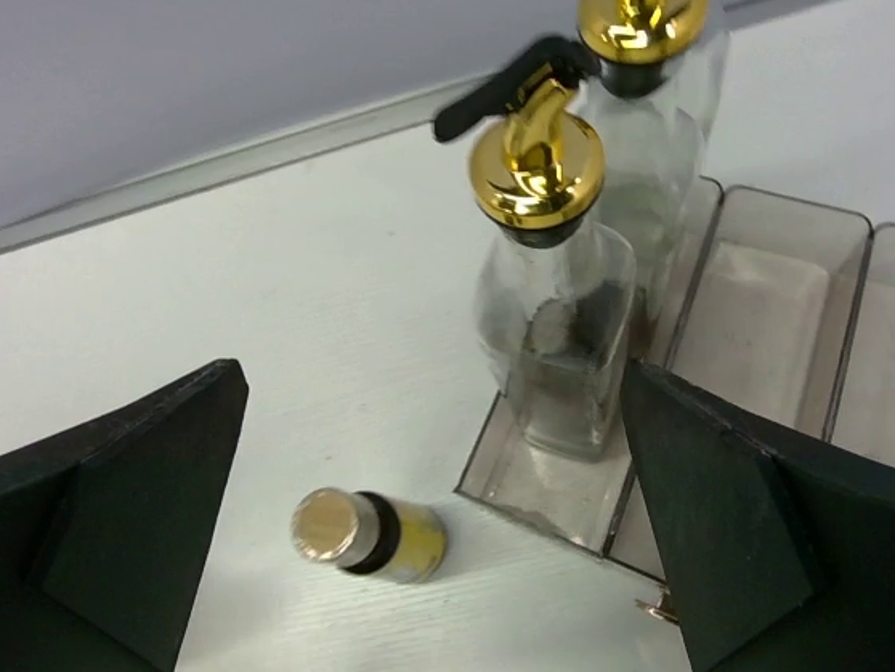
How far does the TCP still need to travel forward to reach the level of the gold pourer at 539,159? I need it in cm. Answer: About 4.0 centimetres
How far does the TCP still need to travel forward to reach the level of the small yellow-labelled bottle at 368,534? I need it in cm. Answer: About 0.9 centimetres
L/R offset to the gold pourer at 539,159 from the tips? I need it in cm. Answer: Right: 2.6 centimetres
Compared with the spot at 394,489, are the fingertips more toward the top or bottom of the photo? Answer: Top
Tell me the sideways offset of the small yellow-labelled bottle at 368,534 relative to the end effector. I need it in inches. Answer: Left: 1.0 inches
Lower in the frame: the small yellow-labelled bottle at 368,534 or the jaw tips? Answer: The small yellow-labelled bottle at 368,534
